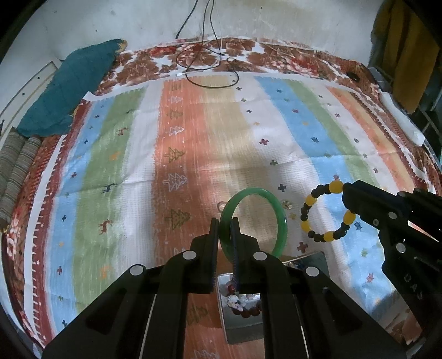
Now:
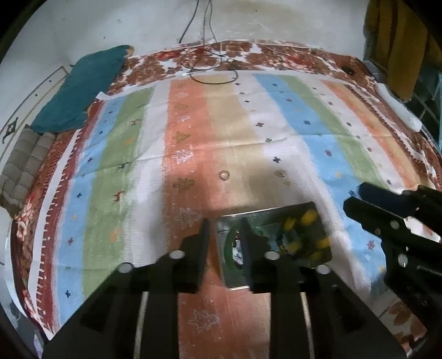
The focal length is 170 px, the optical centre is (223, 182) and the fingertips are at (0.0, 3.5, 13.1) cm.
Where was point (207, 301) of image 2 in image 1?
[207, 342]
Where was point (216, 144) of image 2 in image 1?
[214, 166]
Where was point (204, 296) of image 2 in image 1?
[204, 337]
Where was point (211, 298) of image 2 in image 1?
[211, 339]
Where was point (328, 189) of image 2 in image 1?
[335, 222]
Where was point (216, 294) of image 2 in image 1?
[215, 336]
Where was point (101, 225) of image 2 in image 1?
[89, 258]
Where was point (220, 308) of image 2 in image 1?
[220, 347]
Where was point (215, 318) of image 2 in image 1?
[215, 356]
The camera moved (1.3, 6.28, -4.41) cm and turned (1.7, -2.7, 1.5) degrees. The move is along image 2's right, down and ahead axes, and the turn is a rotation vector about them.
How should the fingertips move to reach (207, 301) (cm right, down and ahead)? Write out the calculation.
Match in image 1: (207, 342)
Lens distortion: too large to triangulate
Depth by eye ~ 19.5 cm
Right of the camera ~ -2.3 cm
Down from the camera ~ 16.7 cm
Offset = (right, down, depth) - fingertips = (-2.3, 16.7, 19.5) - (0.0, 3.5, 13.1) = (-2.3, 13.2, 6.4) cm
Would the fingertips close on that exact spot? no
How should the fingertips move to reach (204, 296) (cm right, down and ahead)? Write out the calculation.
Match in image 1: (204, 337)
Lens distortion: too large to triangulate
Depth by eye ~ 20.0 cm
Right of the camera ~ -2.8 cm
Down from the camera ~ 16.1 cm
Offset = (right, down, depth) - fingertips = (-2.8, 16.1, 20.0) - (0.0, 3.5, 13.1) = (-2.8, 12.6, 6.9) cm
Would the fingertips close on that exact spot? no
